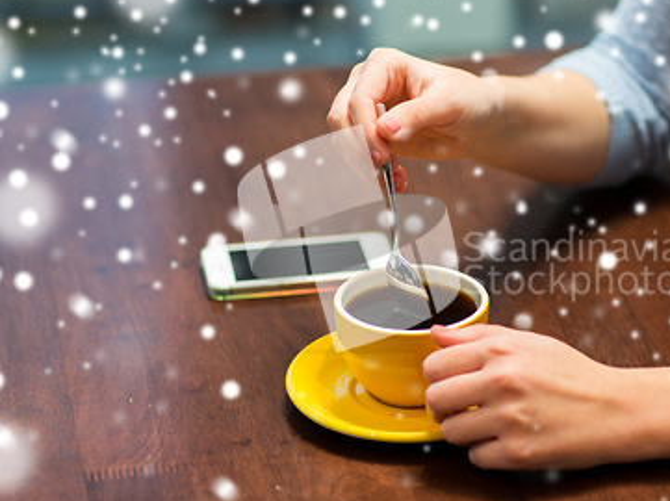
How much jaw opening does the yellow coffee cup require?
~3.4 inches
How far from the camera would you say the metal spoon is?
~32.9 inches
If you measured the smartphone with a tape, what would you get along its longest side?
~5.0 inches
